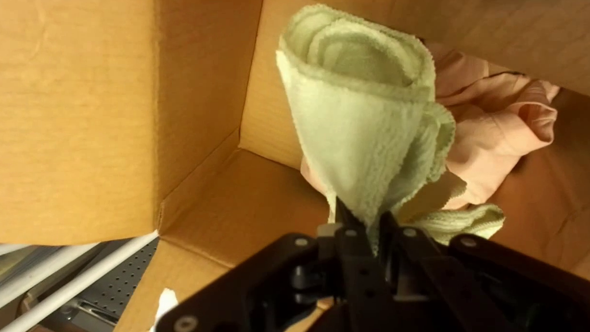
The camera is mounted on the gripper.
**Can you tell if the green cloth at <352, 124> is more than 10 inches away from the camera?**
No

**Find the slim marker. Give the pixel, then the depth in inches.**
I can't spot any slim marker.

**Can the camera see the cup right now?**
No

